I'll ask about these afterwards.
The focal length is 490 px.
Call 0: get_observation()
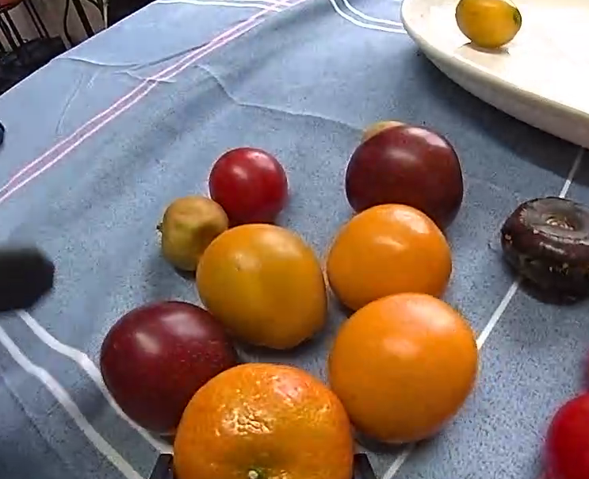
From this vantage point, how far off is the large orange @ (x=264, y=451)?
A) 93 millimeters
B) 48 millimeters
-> A) 93 millimeters
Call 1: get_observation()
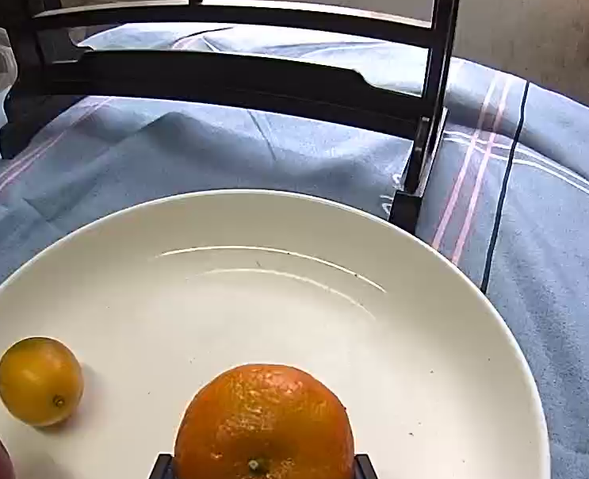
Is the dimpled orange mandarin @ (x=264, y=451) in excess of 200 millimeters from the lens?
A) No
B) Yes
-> A) No
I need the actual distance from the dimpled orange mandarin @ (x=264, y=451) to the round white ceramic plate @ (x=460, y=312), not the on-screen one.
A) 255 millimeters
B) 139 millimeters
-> B) 139 millimeters
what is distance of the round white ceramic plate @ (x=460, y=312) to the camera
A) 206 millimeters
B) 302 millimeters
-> A) 206 millimeters
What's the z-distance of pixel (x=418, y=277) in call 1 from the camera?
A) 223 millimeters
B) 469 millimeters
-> A) 223 millimeters
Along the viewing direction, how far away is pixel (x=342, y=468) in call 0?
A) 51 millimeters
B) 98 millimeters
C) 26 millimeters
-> B) 98 millimeters
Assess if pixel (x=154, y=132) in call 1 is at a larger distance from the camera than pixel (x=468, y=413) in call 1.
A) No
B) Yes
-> B) Yes
